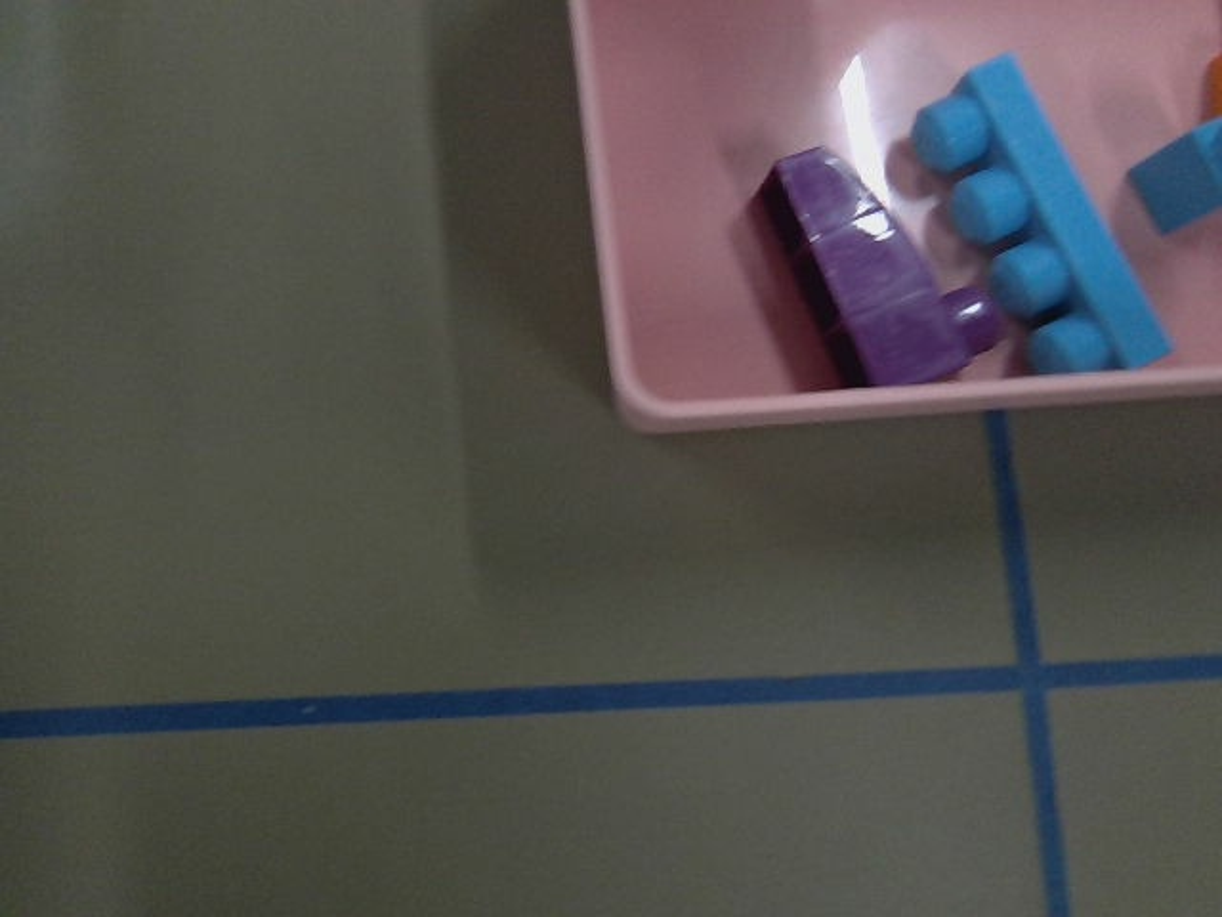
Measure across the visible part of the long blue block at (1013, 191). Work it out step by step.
Actual size: about 12.5 cm
Edges: (956, 86), (1109, 368)
Size in pixels = sqrt((1109 - 956)^2 + (368 - 86)^2) = 321 px
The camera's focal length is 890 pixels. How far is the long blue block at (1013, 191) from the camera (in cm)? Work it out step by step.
Depth = focal length * actual size / size in pixels = 890 * 12.5 / 321 = 34.7 cm
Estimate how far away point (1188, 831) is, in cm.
34.4
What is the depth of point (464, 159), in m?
0.351
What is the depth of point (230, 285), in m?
0.340
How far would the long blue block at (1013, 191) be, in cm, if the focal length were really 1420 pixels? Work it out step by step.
Depth = focal length * actual size / size in pixels = 1420 * 12.5 / 321 = 55.3 cm
